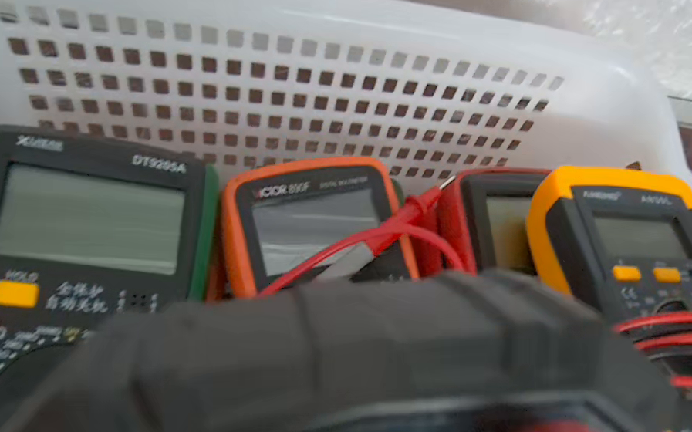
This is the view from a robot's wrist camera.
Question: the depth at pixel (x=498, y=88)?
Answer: 27.2 centimeters

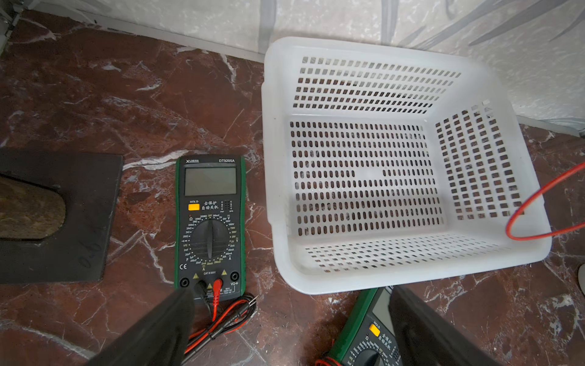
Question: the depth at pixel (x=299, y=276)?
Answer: 18.5 centimeters

